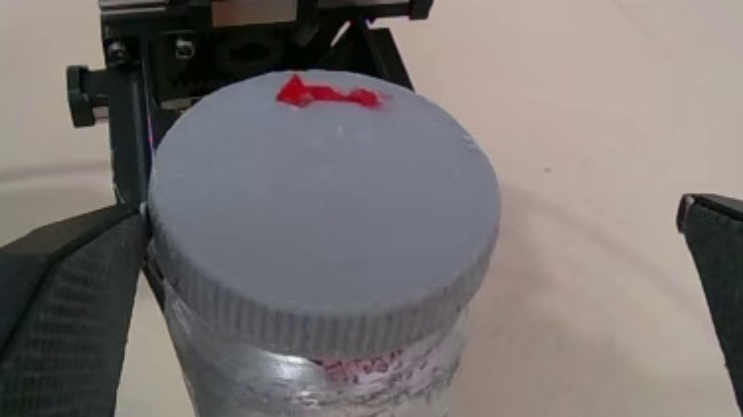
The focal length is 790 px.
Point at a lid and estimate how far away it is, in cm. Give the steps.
Pixel: (327, 206)
Edges: (151, 214), (498, 214)
Apparent size = 498 − 151 = 347 px
Actual size ≈ 4.5 cm
Depth = focal length × actual size / apparent size = 790 × 4.5 / 347 = 10.2 cm
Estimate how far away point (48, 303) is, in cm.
7.1
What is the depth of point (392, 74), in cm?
18.8
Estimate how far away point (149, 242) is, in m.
0.107
